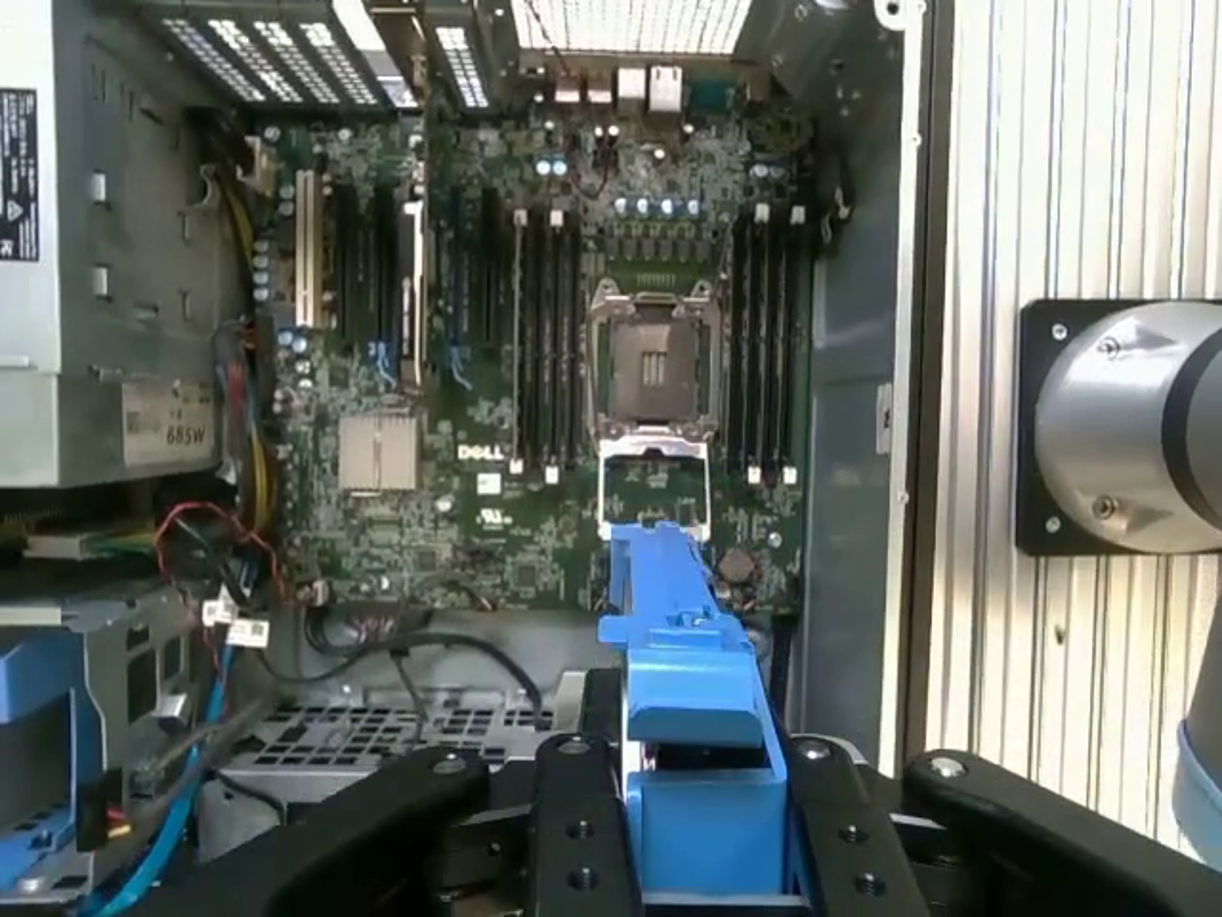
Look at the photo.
> The motherboard less wide than 0.2 meters? Write 1 for yes and 0 for no.
0
> What's the distance from my viewpoint to the blue bracket located at [711, 830]?
It's about 0.104 meters away.
> Could you estimate how far the motherboard is from the camera?
Around 0.436 meters.
